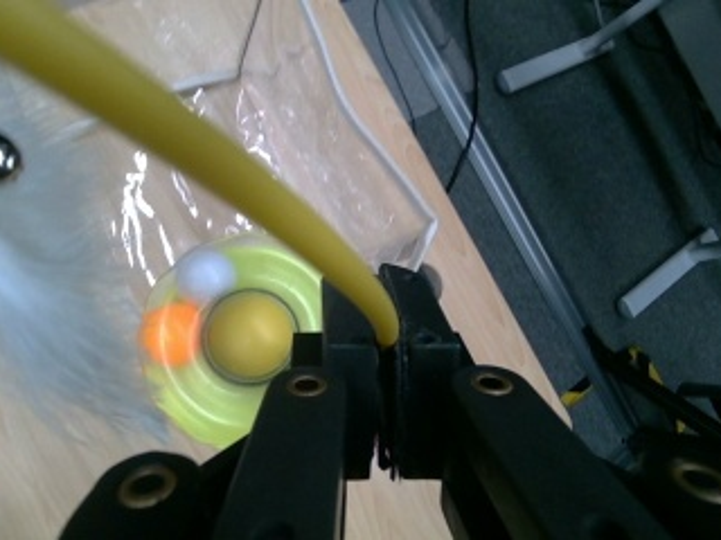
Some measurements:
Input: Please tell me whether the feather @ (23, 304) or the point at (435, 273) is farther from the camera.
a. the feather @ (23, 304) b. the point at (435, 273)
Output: b.
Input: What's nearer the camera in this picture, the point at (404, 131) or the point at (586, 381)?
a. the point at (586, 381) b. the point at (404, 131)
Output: b.
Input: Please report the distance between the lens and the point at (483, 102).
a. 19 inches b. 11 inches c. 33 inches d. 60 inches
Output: d.
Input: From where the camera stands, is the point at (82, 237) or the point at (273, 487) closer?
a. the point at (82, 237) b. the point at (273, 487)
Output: b.
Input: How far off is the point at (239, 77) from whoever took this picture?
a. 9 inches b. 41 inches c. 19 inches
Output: c.
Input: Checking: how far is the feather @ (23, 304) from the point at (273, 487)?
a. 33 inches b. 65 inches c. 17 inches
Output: c.
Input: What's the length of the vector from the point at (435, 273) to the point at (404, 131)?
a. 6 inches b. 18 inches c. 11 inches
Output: a.
